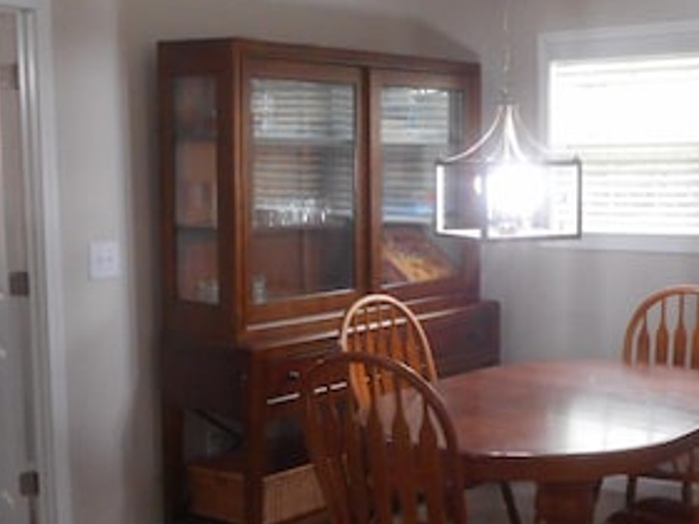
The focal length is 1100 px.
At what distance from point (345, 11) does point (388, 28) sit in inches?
12.5

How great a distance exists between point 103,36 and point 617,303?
94.0 inches

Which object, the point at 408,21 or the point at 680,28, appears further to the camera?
the point at 408,21

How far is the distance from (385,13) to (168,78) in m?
1.42

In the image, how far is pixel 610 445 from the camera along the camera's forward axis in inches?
110

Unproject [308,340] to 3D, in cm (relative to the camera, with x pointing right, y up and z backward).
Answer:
(-14, -29, -406)

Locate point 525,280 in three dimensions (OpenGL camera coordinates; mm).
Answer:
(824, -87, -5073)

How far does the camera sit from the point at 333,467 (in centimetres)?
284

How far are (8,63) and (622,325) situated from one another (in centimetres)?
269

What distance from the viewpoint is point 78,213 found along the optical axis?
4.01m

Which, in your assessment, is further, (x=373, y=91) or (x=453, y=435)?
(x=373, y=91)

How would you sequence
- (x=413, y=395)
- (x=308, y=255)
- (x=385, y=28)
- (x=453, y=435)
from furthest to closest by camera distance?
1. (x=385, y=28)
2. (x=308, y=255)
3. (x=413, y=395)
4. (x=453, y=435)

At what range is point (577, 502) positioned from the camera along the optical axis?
3280mm

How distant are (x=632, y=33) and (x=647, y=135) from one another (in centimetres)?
44

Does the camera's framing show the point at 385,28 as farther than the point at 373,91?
Yes

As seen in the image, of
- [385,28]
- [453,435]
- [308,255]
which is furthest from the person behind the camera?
[385,28]

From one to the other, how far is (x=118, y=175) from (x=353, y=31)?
144cm

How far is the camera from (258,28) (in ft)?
15.0

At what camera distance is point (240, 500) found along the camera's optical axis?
4.01m

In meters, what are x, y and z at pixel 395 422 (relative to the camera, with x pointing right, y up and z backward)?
(0.12, -0.40, -2.70)

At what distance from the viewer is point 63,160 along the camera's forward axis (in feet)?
13.0

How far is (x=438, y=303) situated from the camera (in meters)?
4.84

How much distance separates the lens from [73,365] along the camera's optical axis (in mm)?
4016
